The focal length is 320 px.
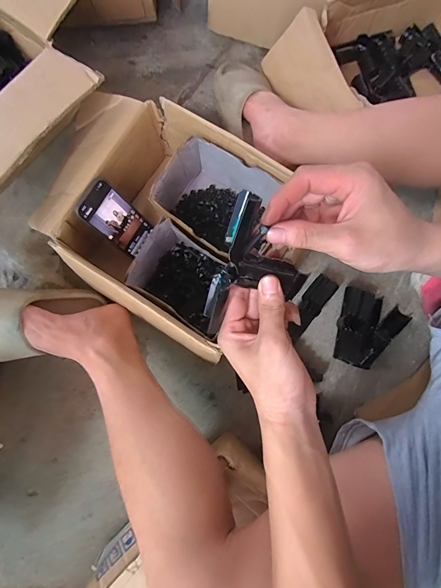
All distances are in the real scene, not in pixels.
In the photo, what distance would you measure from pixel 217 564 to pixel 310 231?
32.9cm

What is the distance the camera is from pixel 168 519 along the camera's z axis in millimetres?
338

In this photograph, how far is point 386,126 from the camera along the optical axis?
44.3 cm

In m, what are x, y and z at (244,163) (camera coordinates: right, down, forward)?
(0.040, -0.215, 0.523)

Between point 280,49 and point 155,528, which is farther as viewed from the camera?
point 280,49

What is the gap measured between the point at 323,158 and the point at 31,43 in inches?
23.70

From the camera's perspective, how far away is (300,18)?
1.820 ft

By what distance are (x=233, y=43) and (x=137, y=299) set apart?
63.3 cm

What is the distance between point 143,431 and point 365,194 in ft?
1.175

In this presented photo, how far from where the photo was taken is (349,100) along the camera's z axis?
0.532 metres

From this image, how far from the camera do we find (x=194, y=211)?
59.1cm

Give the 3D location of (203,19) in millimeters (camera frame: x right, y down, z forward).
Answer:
(-39, -621, 720)

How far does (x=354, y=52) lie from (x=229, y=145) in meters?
0.404

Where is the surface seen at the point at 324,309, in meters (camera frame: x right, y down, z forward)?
(0.190, 0.028, 0.583)

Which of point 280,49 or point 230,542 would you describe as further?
point 280,49

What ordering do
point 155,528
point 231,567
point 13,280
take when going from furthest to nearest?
point 13,280 > point 155,528 > point 231,567

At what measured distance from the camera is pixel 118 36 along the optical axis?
0.713 m

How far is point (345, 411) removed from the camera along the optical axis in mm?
545

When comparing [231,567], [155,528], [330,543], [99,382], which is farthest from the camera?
[99,382]

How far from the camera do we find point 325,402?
54.4cm

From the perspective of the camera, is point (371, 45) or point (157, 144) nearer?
point (157, 144)

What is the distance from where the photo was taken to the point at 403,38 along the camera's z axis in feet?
2.236

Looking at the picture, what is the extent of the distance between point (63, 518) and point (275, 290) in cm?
53.2
